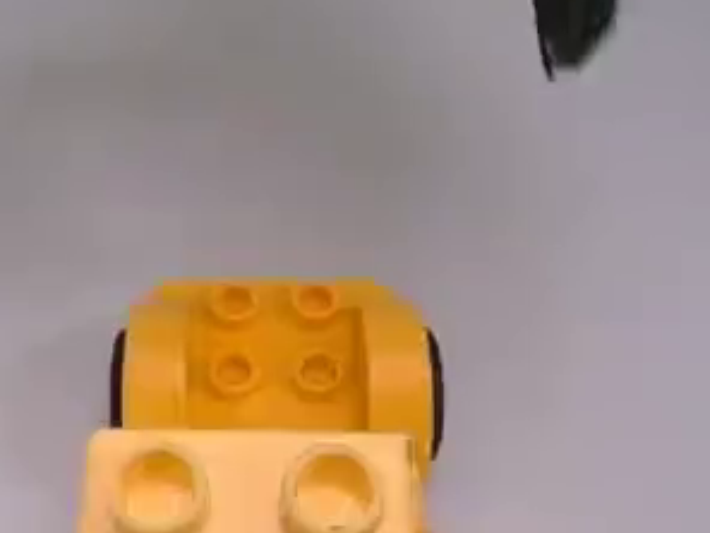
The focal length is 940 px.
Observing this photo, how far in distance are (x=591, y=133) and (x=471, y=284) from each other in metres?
0.062

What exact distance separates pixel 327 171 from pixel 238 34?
57 mm

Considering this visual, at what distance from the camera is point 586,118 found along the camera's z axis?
0.257 m

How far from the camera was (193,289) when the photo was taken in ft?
0.610

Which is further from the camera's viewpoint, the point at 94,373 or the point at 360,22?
the point at 360,22

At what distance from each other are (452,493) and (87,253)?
99 mm

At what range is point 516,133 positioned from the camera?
0.251 meters

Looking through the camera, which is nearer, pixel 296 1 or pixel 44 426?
pixel 44 426

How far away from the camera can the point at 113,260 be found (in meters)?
0.216

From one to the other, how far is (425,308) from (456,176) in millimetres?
42

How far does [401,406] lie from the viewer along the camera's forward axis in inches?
6.52

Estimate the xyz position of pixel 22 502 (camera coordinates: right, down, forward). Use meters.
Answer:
(-0.066, 0.047, 0.178)

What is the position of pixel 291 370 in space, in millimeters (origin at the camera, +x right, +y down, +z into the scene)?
(-12, 20, 175)

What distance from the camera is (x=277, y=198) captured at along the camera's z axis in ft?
0.758

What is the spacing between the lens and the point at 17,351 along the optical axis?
0.199 meters

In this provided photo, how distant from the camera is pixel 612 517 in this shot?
0.190 metres

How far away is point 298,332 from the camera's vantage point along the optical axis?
181mm

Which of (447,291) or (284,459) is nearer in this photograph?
(284,459)

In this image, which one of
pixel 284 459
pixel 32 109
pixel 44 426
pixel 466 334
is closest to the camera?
pixel 284 459

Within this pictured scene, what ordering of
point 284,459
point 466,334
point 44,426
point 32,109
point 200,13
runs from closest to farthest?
point 284,459
point 44,426
point 466,334
point 32,109
point 200,13

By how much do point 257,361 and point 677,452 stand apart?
9.0cm

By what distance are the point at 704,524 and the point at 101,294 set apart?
0.135 m

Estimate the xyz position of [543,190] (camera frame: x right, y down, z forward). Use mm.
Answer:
(46, -19, 240)
